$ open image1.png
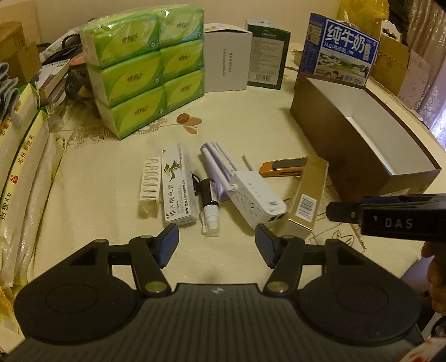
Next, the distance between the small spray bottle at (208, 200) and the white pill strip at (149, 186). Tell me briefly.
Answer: 8.7 centimeters
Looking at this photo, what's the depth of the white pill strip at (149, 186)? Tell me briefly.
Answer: Roughly 28.4 centimeters.
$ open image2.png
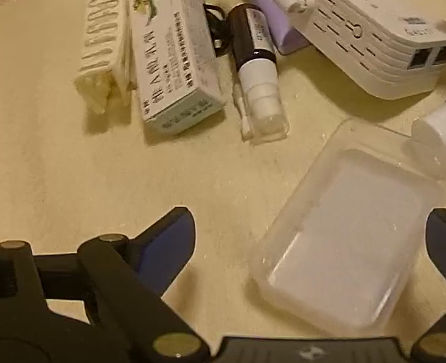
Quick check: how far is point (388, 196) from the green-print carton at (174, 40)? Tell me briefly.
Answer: Roughly 13.7 centimeters in a straight line.
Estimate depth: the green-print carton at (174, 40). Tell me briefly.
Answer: Estimated at 23.5 centimeters.
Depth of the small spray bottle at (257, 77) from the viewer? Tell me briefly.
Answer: Depth: 23.3 centimeters.
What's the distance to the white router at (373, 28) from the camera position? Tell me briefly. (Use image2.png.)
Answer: Close to 18.8 centimeters.
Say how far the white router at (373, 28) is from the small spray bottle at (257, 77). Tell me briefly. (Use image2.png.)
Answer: Looks like 6.8 centimeters.
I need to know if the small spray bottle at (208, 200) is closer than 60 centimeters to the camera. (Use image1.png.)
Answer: yep
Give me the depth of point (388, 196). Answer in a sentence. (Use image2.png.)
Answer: The depth is 19.8 centimeters.
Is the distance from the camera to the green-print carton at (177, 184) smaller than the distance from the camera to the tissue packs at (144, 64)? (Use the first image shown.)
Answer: yep
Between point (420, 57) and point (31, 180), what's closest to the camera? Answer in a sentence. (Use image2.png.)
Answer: The nearer one is point (420, 57).
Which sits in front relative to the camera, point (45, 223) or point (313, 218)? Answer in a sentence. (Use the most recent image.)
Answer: The nearer one is point (313, 218).
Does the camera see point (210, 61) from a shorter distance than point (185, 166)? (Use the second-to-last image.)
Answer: nope
